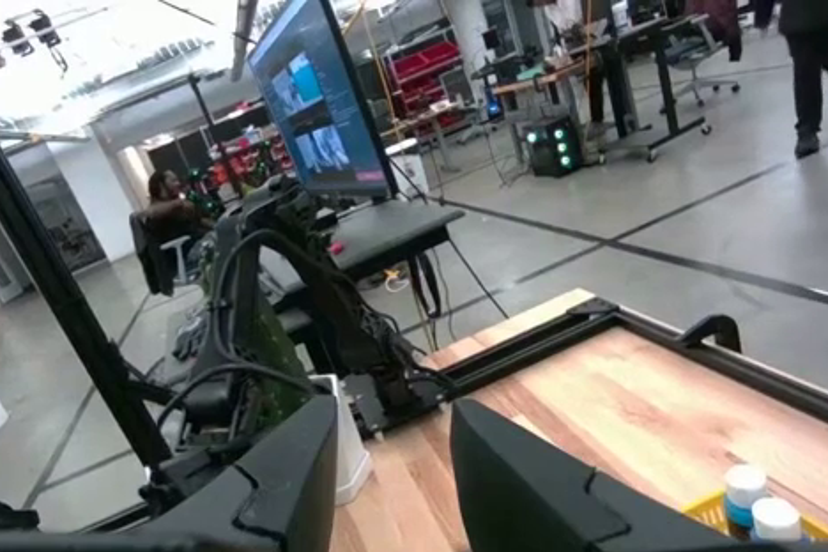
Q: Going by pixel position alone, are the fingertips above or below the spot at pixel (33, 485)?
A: above
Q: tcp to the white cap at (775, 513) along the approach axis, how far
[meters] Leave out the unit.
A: 0.236
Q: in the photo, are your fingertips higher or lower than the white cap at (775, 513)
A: higher
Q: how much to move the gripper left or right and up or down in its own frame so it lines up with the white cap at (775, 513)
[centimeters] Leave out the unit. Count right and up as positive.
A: (29.8, -21.5)
